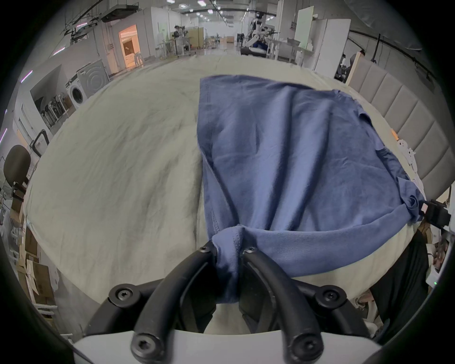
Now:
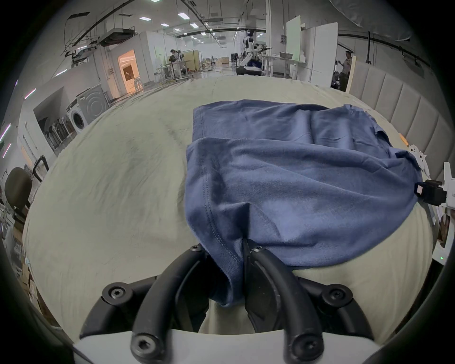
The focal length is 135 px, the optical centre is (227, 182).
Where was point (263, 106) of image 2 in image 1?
[258, 81]
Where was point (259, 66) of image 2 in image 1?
[265, 49]
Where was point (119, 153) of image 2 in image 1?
[136, 107]
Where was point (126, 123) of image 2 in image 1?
[138, 88]
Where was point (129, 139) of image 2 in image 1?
[144, 98]
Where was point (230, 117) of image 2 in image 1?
[230, 85]
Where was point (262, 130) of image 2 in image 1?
[253, 95]
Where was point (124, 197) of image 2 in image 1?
[146, 130]
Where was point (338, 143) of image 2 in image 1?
[315, 111]
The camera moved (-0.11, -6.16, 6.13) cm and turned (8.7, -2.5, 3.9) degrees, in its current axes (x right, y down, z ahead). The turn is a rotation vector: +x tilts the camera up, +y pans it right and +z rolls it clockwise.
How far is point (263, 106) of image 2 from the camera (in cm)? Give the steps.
Match in image 1: (258, 81)
Lens distortion: too large to triangulate
Estimated depth ≈ 24.4 cm
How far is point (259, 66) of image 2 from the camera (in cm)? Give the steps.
Match in image 1: (265, 49)
Lens distortion: too large to triangulate
Estimated depth ≈ 310.4 cm
